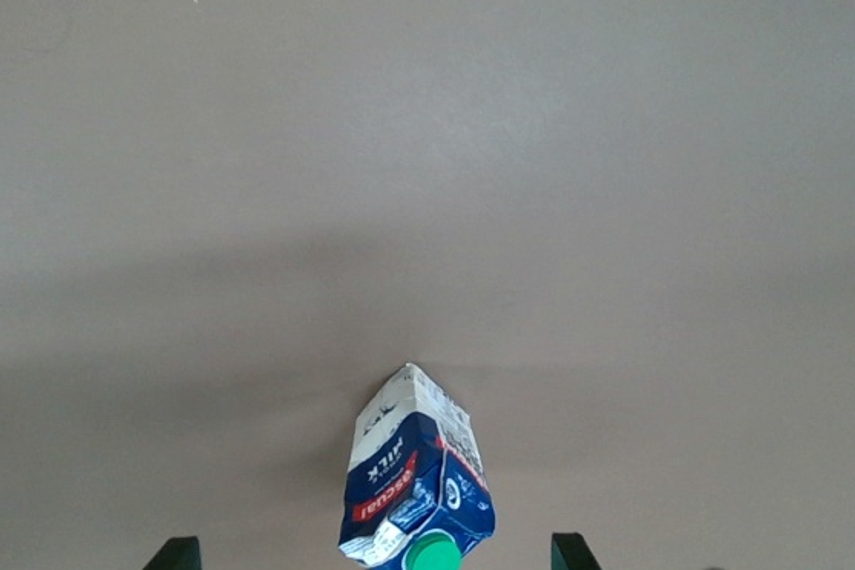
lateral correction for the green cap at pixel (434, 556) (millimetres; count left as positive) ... -23
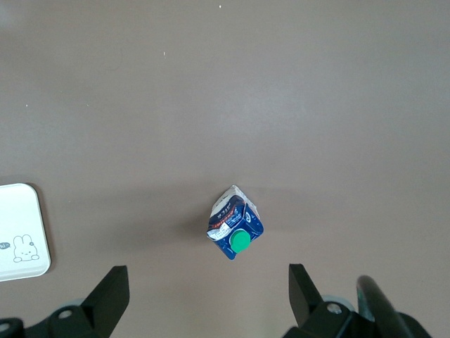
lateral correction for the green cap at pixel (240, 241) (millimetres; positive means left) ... -34
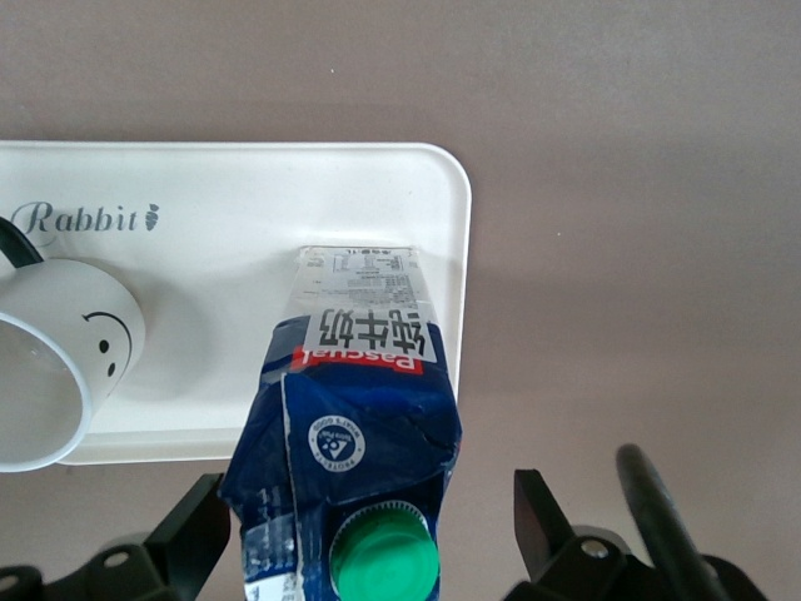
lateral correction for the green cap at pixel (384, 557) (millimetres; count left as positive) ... -6
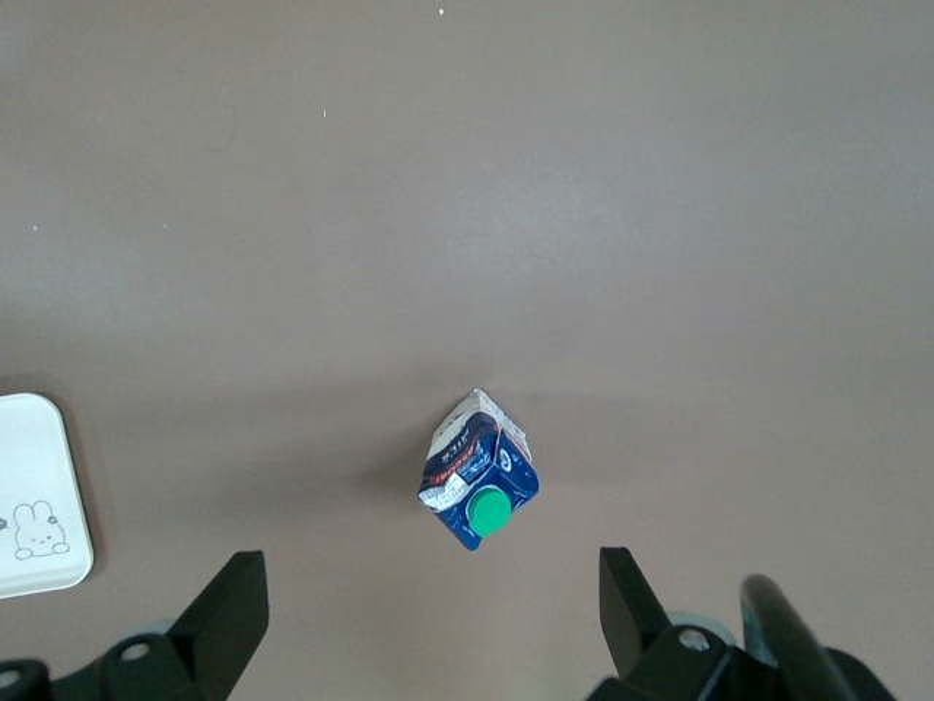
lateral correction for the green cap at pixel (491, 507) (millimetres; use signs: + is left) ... -28
